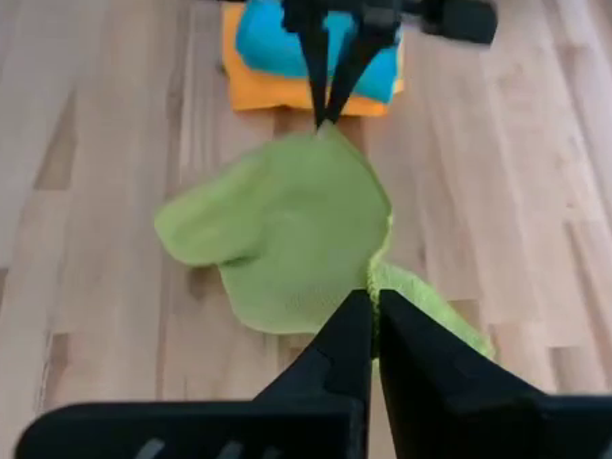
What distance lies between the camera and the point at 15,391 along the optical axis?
342mm

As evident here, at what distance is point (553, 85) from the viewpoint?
0.452 meters

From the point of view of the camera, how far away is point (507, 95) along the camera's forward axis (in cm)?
44.7

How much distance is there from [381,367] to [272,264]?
0.852 feet

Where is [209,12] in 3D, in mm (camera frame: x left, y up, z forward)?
(103, 233, 481)

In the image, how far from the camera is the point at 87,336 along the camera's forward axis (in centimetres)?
35.6

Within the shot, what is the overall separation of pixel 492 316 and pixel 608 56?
0.340 m

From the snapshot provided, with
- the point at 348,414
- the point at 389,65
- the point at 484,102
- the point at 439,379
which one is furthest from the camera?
the point at 484,102

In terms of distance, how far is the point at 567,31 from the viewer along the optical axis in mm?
480

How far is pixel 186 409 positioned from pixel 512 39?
21.64 inches

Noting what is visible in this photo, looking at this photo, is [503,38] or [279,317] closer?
[279,317]

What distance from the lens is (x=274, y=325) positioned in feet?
1.128

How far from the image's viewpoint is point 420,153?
420 mm

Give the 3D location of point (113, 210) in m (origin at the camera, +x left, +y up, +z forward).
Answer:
(0.168, 0.017, 0.396)

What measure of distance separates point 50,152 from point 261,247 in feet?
0.739

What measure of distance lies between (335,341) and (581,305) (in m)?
0.378

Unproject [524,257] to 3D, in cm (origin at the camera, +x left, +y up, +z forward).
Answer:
(-19.7, -2.6, 38.2)

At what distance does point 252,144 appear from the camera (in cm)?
42.2

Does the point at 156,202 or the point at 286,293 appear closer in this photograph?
the point at 286,293

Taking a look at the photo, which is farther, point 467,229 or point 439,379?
point 467,229

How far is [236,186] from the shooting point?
0.364m

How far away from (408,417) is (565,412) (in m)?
0.043

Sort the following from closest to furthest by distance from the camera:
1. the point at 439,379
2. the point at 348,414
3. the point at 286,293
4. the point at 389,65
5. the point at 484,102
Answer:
the point at 348,414 < the point at 439,379 < the point at 286,293 < the point at 389,65 < the point at 484,102
